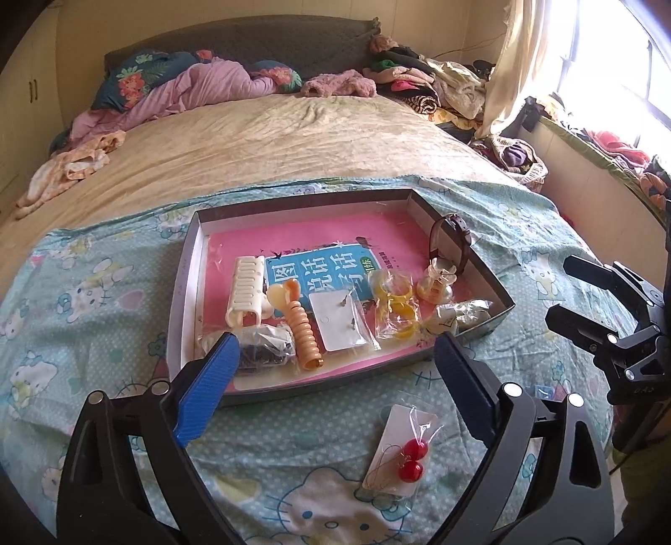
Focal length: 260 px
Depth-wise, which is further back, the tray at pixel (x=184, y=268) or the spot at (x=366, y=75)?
Of the pair the tray at pixel (x=184, y=268) and the spot at (x=366, y=75), the one farther out is the spot at (x=366, y=75).
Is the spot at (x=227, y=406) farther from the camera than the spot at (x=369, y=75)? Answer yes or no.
No.
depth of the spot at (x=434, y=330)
The camera depth at the spot at (x=434, y=330) is 8.6 in.
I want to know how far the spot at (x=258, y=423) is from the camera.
The distance from the camera to the spot at (x=258, y=423) is 6.1 in.
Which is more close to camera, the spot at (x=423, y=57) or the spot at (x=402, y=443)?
Checking the spot at (x=423, y=57) against the spot at (x=402, y=443), the one with less depth is the spot at (x=402, y=443).
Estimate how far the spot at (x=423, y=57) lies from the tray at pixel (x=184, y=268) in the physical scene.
The spot at (x=423, y=57) lies at a distance from the tray at pixel (x=184, y=268) of about 85.0 in.
